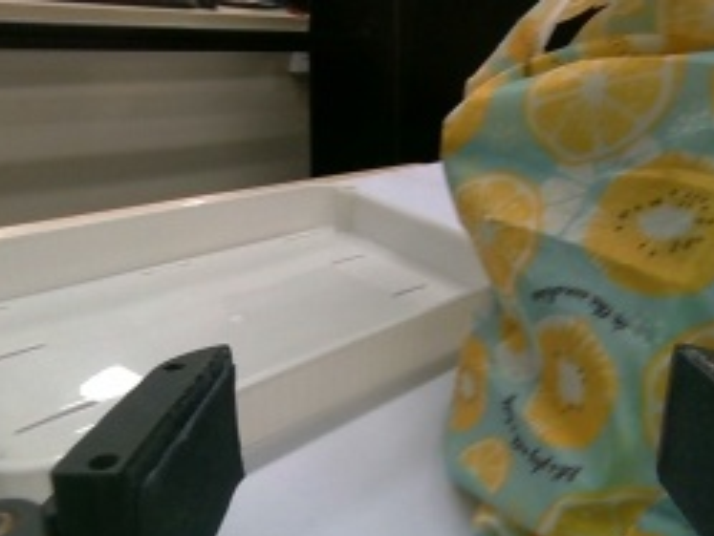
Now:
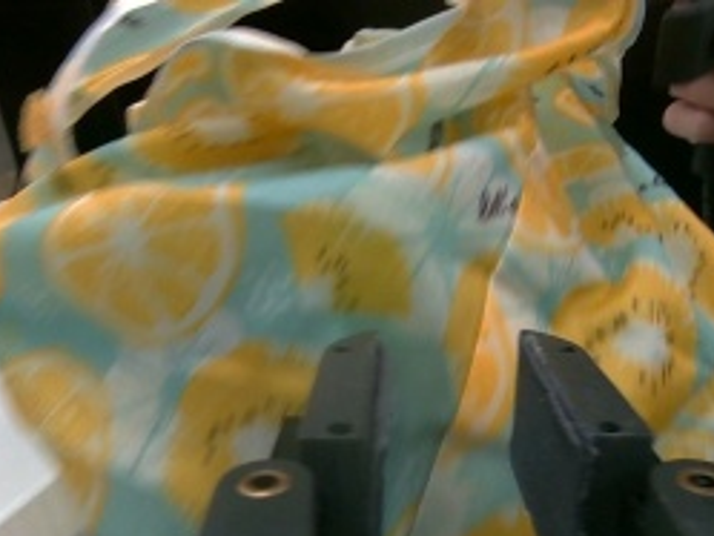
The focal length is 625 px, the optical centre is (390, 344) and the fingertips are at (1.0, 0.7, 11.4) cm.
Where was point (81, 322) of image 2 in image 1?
[533, 149]
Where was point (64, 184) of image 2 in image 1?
[527, 72]
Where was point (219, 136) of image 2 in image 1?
[642, 44]
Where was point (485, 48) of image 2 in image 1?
out of view
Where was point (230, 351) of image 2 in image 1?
[647, 163]
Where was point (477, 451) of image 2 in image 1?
out of view
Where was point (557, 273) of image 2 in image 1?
out of view
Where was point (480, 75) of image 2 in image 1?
out of view
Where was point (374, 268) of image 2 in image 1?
out of view
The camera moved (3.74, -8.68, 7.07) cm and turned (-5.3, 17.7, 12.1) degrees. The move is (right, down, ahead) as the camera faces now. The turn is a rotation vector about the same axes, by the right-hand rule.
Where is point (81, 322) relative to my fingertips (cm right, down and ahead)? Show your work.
Match in image 1: (533, 149)
Lens distortion: small
Without the rotation = (533, 149) rotated by (5.3, -17.7, -12.1) degrees = (289, 80)
Shift in y = 80 − 322 = -242 px
Pixels from centre = 80 − 344 = -264 px
Depth = (focal length × move down − pixels from centre × move ahead) ÷ shift = (625 × (-8.68) − (-264) × 7.07) ÷ (-242) = (-5425 − (-1866.48)) ÷ (-242) = -3558.52 ÷ (-242) = 14.7 cm
Right of the camera = (x − centre x) × depth ÷ focal length = (81 − 390) × 14.7 ÷ 625 = -7.3 cm
Down from the camera = (y − centre y) × depth ÷ focal length = (322 − 344) × 14.7 ÷ 625 = -0.5 cm
From the fingertips = (right, down, depth) − fingertips = (-7.3, -0.5, 14.7) − (1.0, 0.7, 11.4) = (-8.3, -1.2, 3.3) cm
Between the fingers? no
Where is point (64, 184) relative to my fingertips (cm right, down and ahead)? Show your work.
Match in image 1: (527, 72)
Lens distortion: small
Without the rotation = (527, 72) rotated by (5.3, -17.7, -12.1) degrees = (266, -1)
Shift in x = 266 − 64 = 202 px
Pixels from centre = 266 − 390 = -124 px
Depth = (focal length × move right − pixels from centre × move ahead) ÷ shift = (625 × 3.74 − (-124) × 7.07) ÷ 202 = (2337.5 − (-876.68)) ÷ 202 = 3214.18 ÷ 202 = 15.9 cm
Right of the camera = (x − centre x) × depth ÷ focal length = (64 − 390) × 15.9 ÷ 625 = -8.3 cm
Down from the camera = (y − centre y) × depth ÷ focal length = (184 − 344) × 15.9 ÷ 625 = -4.1 cm
From the fingertips = (right, down, depth) − fingertips = (-8.3, -4.1, 15.9) − (1.0, 0.7, 11.4) = (-9.3, -4.8, 4.5) cm
Between the fingers? no
